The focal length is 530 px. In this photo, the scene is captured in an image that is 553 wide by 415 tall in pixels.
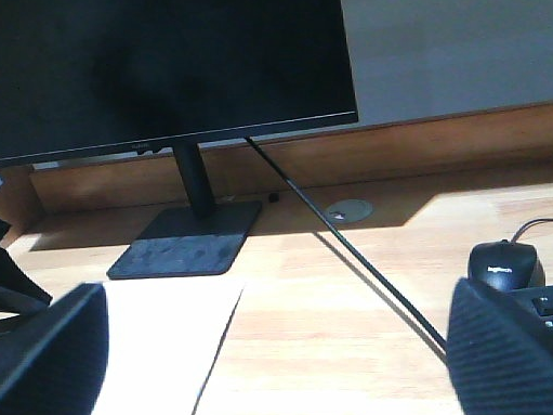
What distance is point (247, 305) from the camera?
1.940 feet

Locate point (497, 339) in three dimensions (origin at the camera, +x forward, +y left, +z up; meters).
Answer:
(0.101, -0.041, -0.024)

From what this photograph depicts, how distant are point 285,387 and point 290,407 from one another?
2.3 centimetres

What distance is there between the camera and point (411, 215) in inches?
26.86

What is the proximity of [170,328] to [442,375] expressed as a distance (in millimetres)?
281

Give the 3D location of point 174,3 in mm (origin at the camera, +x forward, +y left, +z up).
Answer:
(570, 109, 218)

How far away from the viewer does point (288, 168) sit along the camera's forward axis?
820 mm

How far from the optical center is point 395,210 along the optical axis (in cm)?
70.3

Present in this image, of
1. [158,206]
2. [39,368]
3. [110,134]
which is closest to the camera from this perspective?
[39,368]

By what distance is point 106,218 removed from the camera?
0.905 meters

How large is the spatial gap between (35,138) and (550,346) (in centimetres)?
71.1

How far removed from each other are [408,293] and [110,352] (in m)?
0.311

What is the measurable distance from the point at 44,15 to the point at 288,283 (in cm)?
41.6

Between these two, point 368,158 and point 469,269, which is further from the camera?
point 368,158

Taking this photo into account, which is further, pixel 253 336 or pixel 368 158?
pixel 368 158

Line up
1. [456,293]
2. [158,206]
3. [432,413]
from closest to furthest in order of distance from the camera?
[456,293] → [432,413] → [158,206]

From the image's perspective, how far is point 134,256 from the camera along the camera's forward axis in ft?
2.427

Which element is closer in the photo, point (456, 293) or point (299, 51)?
point (456, 293)

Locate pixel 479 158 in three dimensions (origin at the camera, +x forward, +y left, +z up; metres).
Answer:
(0.743, -0.281, 0.068)

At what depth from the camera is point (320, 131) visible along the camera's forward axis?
0.796 m

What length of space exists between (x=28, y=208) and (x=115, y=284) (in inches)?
13.89

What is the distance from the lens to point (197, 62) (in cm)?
59.3

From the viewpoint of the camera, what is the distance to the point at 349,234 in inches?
26.57
